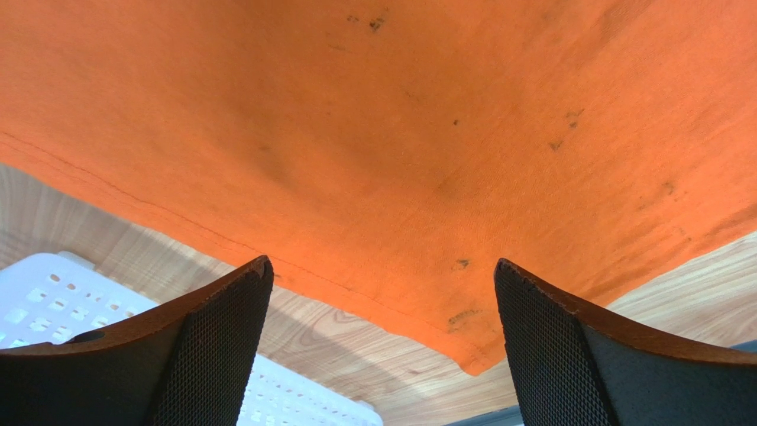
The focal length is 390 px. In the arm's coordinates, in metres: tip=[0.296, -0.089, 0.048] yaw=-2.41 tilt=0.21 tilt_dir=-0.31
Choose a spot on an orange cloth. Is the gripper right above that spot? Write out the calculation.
Orange cloth: pixel (390, 141)
Where the gripper would land: (392, 203)
Error right in the image: about -0.001 m
Error up in the image: about 0.033 m
Image right, in the arm's axes = (cos(yaw), sin(yaw)) = (cos(-2.41), sin(-2.41)) = (-0.744, -0.668)
Image up, in the arm's axes = (-sin(yaw), cos(yaw)) = (0.668, -0.744)
Move = error right * image right + error up * image up = -0.001 * (-0.744, -0.668) + 0.033 * (0.668, -0.744) = (0.023, -0.024) m
Target = tip + move = (0.296, -0.089) + (0.023, -0.024) = (0.319, -0.113) m
Length of the move = sqrt(0.023^2 + (-0.024)^2) = 0.033 m
Lined up (within 0.02 m)? 0.033 >= 0.02, so no
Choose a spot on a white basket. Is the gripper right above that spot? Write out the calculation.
White basket: pixel (61, 300)
Where the gripper would land: (392, 203)
Error right in the image: about -0.174 m
Error up in the image: about -0.058 m
Image right, in the arm's axes = (cos(yaw), sin(yaw)) = (cos(-2.41), sin(-2.41)) = (-0.744, -0.668)
Image up, in the arm's axes = (-sin(yaw), cos(yaw)) = (0.668, -0.744)
Move = error right * image right + error up * image up = -0.174 * (-0.744, -0.668) + (-0.058) * (0.668, -0.744) = (0.091, 0.159) m
Target = tip + move = (0.296, -0.089) + (0.091, 0.159) = (0.387, 0.070) m
Length of the move = sqrt(0.091^2 + 0.159^2) = 0.183 m
Lined up (within 0.02 m)? 0.183 >= 0.02, so no
